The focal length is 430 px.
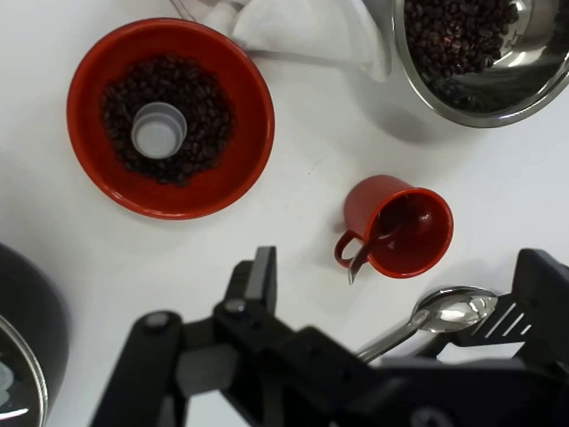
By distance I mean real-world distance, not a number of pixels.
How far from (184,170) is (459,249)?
331mm

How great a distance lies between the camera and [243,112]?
0.41m

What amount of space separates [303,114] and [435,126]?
0.480 ft

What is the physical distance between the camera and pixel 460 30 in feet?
1.35

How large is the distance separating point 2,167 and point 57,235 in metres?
0.08

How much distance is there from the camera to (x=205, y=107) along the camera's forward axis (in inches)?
16.11

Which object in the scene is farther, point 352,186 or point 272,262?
point 352,186

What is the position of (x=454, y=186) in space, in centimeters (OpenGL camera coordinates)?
(19.4, 3.1, -48.5)

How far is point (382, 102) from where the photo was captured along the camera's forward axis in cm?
44.2

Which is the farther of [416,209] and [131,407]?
[416,209]

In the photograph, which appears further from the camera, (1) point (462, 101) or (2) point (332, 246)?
(2) point (332, 246)

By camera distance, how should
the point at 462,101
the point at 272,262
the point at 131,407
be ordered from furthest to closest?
the point at 462,101 > the point at 272,262 > the point at 131,407

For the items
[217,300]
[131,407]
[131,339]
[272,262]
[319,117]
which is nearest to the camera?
[131,407]

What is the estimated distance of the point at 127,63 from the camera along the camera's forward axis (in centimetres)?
37.8

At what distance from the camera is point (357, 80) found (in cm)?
43.1

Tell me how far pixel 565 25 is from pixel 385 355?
40.5cm

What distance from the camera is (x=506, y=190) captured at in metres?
0.50

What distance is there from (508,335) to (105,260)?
479 mm

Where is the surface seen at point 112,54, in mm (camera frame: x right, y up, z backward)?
(-136, 126, -355)

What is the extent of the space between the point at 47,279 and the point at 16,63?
20.1 centimetres

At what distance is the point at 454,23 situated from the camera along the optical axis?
409mm

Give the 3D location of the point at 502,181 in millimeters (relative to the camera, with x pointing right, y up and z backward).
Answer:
(255, 38, -493)

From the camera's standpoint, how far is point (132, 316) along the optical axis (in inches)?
18.51
